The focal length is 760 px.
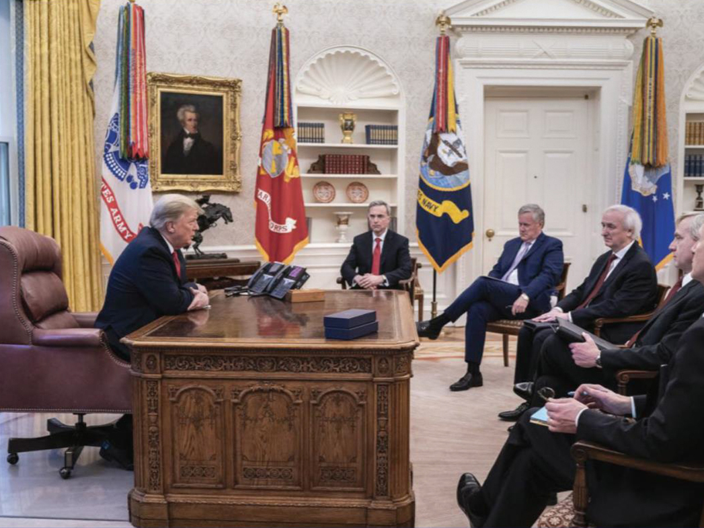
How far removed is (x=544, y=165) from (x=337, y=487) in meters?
5.27

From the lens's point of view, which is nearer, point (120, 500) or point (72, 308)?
point (120, 500)

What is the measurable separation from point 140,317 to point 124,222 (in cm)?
279

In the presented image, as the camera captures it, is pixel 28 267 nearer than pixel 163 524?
No

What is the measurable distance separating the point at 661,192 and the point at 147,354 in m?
5.49

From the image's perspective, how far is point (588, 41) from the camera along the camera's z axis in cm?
698

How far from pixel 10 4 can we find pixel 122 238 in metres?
1.89

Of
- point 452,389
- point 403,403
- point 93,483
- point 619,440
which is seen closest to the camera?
point 619,440

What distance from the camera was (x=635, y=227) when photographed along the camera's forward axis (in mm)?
4250

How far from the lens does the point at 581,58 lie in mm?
7001

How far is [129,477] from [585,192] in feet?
17.6

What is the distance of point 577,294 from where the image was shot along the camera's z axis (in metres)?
4.60

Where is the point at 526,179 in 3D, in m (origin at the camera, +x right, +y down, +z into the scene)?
(1.70, -0.82, 7.41)

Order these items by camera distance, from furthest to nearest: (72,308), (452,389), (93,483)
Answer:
(72,308) > (452,389) > (93,483)

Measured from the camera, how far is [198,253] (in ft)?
20.7

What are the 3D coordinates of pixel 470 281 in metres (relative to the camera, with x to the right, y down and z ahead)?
(1.13, 0.17, 7.27)

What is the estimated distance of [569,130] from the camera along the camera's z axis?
7372mm

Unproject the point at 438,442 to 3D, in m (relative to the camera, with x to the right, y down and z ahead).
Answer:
(0.45, 0.92, 3.94)

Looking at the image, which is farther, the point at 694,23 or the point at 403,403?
the point at 694,23

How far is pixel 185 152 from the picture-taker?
21.8ft

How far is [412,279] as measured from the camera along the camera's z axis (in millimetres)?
5857

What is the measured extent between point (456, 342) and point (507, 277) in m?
1.44

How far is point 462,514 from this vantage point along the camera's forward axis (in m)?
3.05
